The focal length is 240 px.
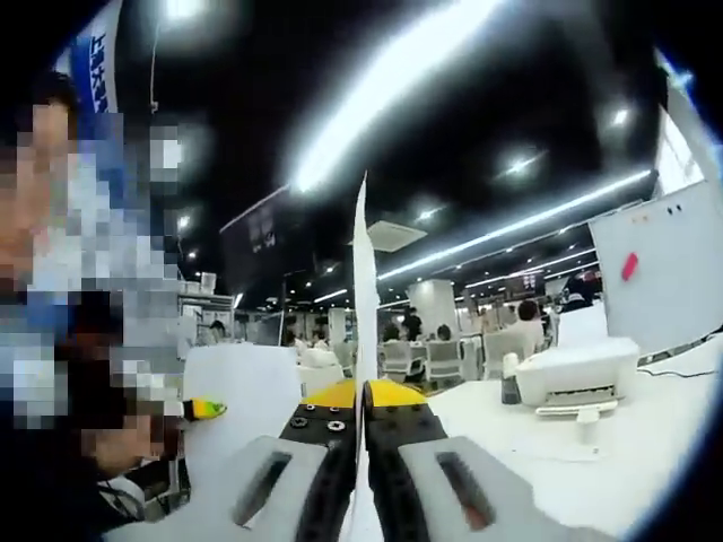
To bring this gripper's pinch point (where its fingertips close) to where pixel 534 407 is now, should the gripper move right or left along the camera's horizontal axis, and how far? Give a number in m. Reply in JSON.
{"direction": "right", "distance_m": 0.525}

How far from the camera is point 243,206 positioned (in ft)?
9.686

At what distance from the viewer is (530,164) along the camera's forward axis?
2.283 metres

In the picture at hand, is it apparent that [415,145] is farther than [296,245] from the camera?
Yes

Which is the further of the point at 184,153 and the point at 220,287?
the point at 220,287

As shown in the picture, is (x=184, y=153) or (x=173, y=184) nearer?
(x=184, y=153)

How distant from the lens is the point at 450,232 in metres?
3.994

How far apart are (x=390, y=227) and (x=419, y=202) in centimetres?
57.2

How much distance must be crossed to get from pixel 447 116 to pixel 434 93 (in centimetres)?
33.1

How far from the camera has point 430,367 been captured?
2865 millimetres

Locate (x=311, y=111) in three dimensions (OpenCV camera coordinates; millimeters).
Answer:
(-466, -1488, 1757)

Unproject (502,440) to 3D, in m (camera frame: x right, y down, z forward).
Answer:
(0.332, 0.396, 0.386)

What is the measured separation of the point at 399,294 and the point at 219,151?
4.893 meters

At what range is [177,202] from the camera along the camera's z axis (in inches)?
100.29

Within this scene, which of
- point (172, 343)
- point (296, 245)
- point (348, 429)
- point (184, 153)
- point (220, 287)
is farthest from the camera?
point (220, 287)

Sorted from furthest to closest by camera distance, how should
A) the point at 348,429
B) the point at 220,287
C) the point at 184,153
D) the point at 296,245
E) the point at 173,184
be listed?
the point at 220,287 > the point at 173,184 > the point at 184,153 > the point at 296,245 > the point at 348,429

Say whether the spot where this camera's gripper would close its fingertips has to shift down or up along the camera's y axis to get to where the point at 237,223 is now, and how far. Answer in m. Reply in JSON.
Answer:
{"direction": "up", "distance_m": 0.288}

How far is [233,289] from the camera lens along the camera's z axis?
1.006 meters

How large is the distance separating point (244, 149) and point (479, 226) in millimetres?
3791

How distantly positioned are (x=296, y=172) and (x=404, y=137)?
4.197 ft

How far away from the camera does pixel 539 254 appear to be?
15.198 ft

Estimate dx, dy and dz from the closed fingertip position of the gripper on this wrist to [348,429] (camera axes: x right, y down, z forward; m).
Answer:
(-0.016, 0.001, -0.054)

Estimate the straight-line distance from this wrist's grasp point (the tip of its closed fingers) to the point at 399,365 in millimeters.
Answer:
3684

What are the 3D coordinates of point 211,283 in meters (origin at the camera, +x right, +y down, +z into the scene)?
(-3.003, 0.190, 4.064)

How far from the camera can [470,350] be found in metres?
3.184

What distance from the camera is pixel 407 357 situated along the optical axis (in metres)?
3.451

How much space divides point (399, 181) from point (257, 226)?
91.43 inches
